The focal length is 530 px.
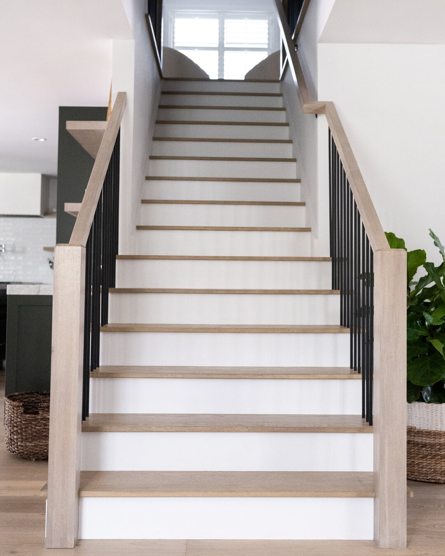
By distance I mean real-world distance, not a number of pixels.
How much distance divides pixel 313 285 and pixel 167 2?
211 inches

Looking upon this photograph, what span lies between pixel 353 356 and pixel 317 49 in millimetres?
1944

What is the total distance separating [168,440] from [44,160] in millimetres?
5189

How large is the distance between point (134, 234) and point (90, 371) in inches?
46.8

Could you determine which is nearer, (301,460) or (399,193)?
(301,460)

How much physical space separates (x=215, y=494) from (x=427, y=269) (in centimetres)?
141

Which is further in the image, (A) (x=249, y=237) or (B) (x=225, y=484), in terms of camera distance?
(A) (x=249, y=237)

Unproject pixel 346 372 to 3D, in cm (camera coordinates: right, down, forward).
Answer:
(54, 41, 226)

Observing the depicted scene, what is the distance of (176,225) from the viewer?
3.43m

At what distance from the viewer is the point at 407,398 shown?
8.30 feet

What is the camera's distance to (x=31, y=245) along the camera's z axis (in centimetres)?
725

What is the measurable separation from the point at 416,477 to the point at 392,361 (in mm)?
1024

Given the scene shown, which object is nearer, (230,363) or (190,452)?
(190,452)

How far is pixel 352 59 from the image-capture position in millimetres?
3178

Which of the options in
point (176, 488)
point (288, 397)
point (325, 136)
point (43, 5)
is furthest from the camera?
point (325, 136)

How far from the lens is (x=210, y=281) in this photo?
293 cm

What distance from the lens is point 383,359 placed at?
183cm

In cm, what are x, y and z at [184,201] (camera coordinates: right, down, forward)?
(-25, -50, 342)

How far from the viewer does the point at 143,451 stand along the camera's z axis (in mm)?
1996

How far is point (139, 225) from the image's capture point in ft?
10.9

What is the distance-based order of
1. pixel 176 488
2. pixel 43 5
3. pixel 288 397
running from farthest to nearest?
pixel 43 5
pixel 288 397
pixel 176 488

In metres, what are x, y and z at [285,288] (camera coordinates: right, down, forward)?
(0.36, 0.06, 2.96)

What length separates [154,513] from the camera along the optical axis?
182cm
